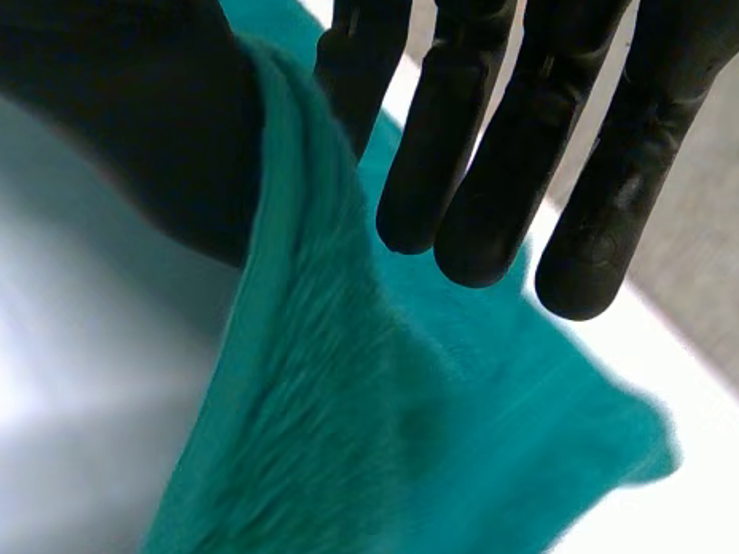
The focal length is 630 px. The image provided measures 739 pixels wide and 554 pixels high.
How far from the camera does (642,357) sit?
0.499m

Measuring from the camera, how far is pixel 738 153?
0.541 metres

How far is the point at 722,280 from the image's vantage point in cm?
55.6

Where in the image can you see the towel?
(309, 530)

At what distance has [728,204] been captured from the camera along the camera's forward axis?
548mm

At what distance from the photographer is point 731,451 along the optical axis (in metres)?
0.462

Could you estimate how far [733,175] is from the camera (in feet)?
1.784

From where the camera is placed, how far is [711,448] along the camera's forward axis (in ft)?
1.455

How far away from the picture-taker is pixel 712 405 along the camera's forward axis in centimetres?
50.6
